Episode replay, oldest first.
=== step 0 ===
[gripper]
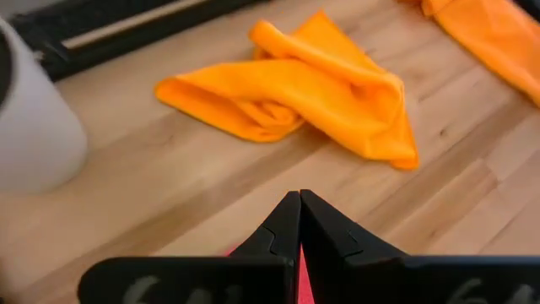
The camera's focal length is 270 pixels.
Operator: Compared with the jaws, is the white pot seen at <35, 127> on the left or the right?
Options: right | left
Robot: left
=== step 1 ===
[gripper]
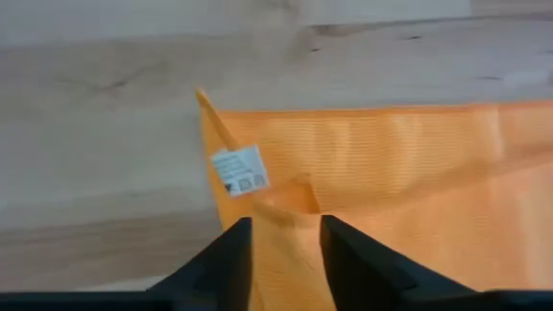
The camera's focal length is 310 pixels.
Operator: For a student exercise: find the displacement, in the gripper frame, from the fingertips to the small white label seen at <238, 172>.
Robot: left by 1.9 centimeters / up by 0.5 centimeters / forward by 4.8 centimeters
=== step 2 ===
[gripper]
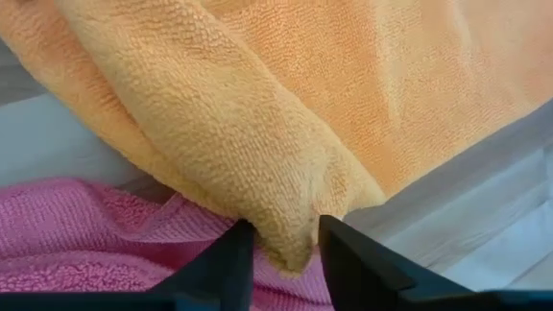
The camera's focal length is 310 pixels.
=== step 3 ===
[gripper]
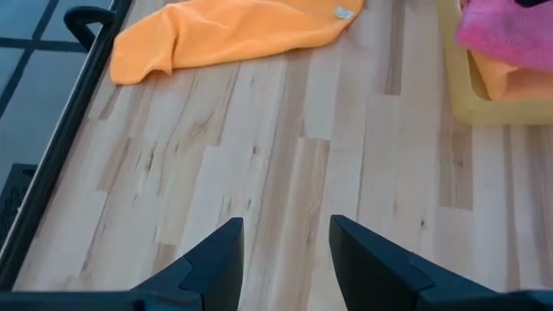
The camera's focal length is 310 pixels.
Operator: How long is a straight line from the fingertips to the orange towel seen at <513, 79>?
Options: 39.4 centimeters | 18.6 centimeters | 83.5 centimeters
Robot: 39.4 centimeters
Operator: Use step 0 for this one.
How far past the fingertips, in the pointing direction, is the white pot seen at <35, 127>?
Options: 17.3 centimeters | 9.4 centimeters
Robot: 9.4 centimeters
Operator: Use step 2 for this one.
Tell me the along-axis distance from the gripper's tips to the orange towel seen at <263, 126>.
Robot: 1.3 centimeters
